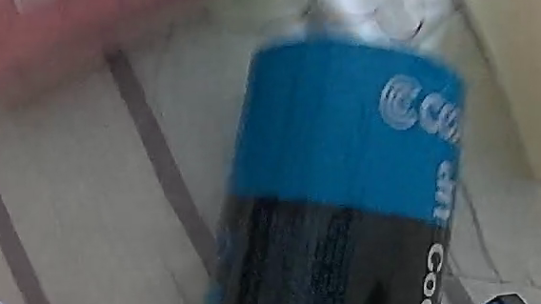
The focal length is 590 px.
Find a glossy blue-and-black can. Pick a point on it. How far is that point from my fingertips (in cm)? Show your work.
Where the fingertips would meet: at (237, 288), depth: about 13.1 cm
Glossy blue-and-black can: at (345, 172), depth: about 13.3 cm
Ahead = object depth - fingertip depth = 13.3 - 13.1 = 0.2 cm
Right of the fingertips: about 2.5 cm
Down from the fingertips: about -2.6 cm
Distance = sqrt(ahead^2 + right^2 + down^2) = sqrt(0.2^2 + 2.5^2 + (-2.6)^2) = 3.6 cm
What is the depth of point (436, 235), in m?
0.138
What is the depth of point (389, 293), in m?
0.130
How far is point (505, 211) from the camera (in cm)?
19.1
